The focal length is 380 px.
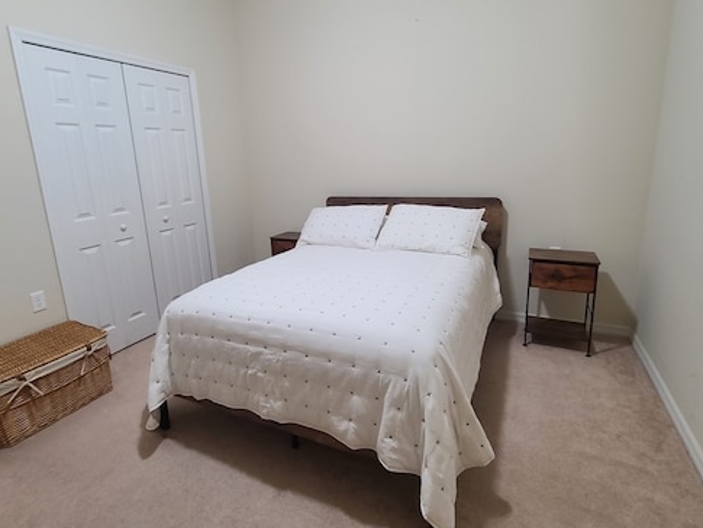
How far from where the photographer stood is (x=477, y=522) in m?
1.41

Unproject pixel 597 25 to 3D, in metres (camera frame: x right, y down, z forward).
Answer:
(1.50, -1.47, 2.31)

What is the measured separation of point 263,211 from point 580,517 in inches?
125

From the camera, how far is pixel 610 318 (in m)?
2.73

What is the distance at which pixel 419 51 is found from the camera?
2.73m

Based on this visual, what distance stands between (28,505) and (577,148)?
11.0 ft

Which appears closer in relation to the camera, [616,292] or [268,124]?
[616,292]

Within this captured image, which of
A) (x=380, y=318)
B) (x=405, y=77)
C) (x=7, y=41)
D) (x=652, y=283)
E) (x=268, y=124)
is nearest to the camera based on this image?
(x=380, y=318)

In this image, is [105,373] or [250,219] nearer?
[105,373]

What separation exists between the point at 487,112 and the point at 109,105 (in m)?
2.54

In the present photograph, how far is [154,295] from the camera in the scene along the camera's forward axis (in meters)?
2.86

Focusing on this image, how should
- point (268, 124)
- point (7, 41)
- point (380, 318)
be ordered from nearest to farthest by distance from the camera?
point (380, 318), point (7, 41), point (268, 124)

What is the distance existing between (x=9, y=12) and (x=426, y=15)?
2.50 metres

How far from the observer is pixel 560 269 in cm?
239

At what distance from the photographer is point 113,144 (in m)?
2.42

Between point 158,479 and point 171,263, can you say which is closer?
point 158,479

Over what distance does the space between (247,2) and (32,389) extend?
10.7ft

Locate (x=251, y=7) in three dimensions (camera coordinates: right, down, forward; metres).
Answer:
(-0.88, -2.25, 3.18)

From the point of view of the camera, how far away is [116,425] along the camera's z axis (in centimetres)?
193

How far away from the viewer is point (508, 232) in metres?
2.82

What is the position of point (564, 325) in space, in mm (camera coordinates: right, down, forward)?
(1436, 404, 2689)

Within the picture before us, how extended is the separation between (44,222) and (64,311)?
0.55 m

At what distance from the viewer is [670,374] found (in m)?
1.98
